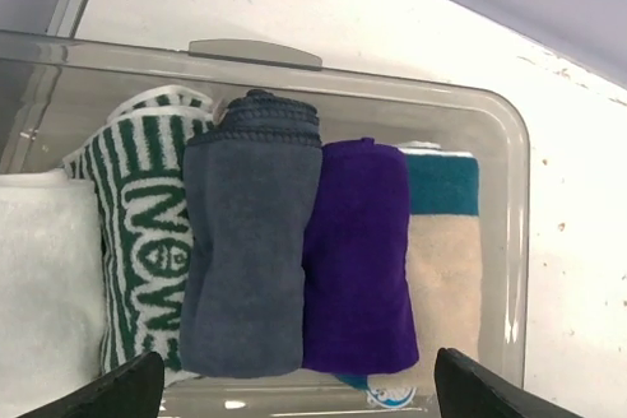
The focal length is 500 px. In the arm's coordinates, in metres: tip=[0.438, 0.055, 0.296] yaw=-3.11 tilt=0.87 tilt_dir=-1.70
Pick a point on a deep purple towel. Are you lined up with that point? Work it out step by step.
Deep purple towel: pixel (358, 320)
Where the gripper would land, going straight down: (262, 320)
Gap right in the image: about 0.063 m
Gap up in the image: about -0.002 m
Image right, in the arm's axes = (cos(yaw), sin(yaw)) = (cos(-3.11), sin(-3.11)) = (-1.000, -0.032)
Image up, in the arm's axes = (-sin(yaw), cos(yaw)) = (0.032, -1.000)
Move = gap right * image right + gap up * image up = 0.063 * (-1.000, -0.032) + (-0.002) * (0.032, -1.000) = (-0.063, 0.000) m
Target = tip + move = (0.438, 0.055) + (-0.063, 0.000) = (0.375, 0.055) m
Length of the move = sqrt((-0.063)^2 + 0.000^2) = 0.063 m
Lined up (within 0.02 m)? 0.063 >= 0.02, so no
